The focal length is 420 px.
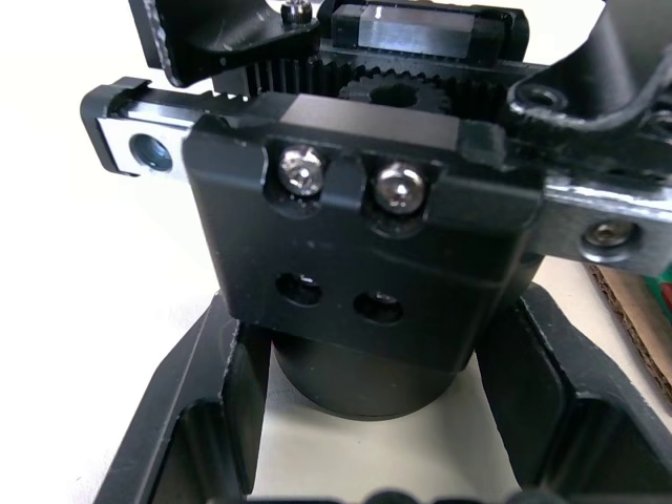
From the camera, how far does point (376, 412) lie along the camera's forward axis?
81 millimetres

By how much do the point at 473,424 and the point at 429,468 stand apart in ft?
0.044

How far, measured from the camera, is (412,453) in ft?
0.281

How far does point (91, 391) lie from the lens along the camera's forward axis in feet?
0.304

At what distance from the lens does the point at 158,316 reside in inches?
4.11

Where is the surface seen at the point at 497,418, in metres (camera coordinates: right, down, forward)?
(0.030, 0.032, 0.077)

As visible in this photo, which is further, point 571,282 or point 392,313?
point 571,282

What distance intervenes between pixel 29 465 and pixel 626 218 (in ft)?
0.374

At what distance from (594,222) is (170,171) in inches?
2.40

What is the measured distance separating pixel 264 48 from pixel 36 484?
0.093m

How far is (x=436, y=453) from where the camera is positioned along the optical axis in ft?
0.281

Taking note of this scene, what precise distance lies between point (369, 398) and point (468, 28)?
0.223ft

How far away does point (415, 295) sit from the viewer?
0.054 m

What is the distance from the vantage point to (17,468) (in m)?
0.082

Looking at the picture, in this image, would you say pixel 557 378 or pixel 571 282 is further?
pixel 571 282

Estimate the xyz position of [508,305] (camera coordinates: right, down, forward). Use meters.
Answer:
(0.030, 0.010, 0.071)

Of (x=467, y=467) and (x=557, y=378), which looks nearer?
(x=557, y=378)

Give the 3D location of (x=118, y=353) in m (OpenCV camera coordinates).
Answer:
(-0.052, 0.025, 0.098)

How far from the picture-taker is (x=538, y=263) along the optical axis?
0.202 feet

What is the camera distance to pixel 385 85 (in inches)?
2.52

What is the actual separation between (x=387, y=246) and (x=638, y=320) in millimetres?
81
